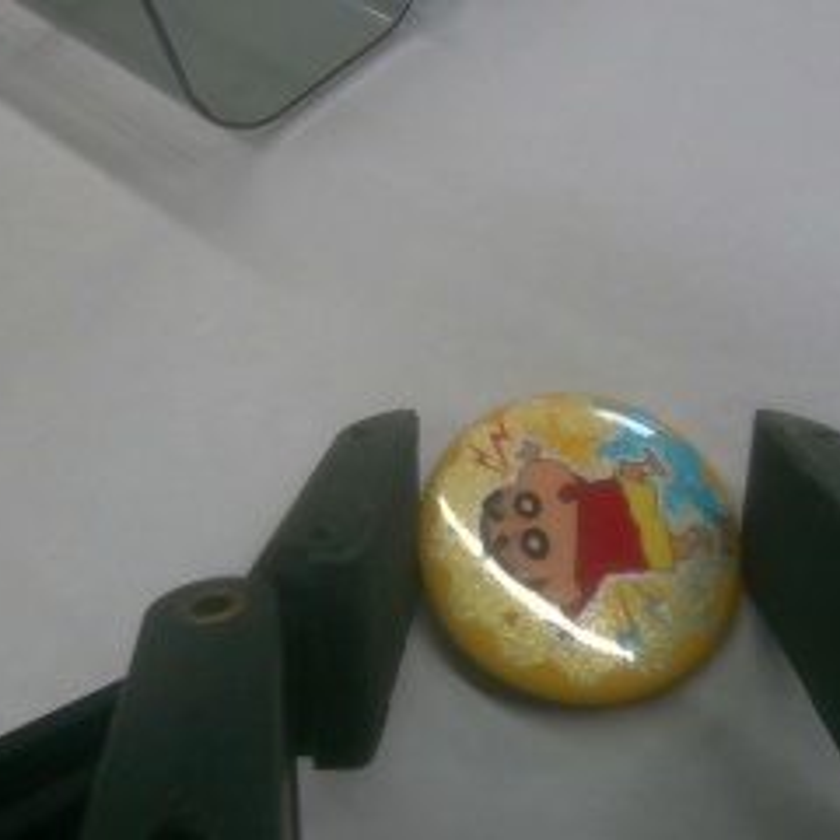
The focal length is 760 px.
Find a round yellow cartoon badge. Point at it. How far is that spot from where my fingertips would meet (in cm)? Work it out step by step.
Where the fingertips would meet: pixel (576, 479), depth: about 11.2 cm
Round yellow cartoon badge: pixel (575, 523), depth: about 10.0 cm
Ahead = object depth - fingertip depth = 10.0 - 11.2 = -1.2 cm
Right of the fingertips: about -0.1 cm
Down from the fingertips: about 0.5 cm
Total distance = sqrt(ahead^2 + right^2 + down^2) = sqrt((-1.2)^2 + (-0.1)^2 + 0.5^2) = 1.3 cm
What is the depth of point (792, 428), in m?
0.088
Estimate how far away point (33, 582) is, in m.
0.106
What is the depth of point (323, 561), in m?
0.066
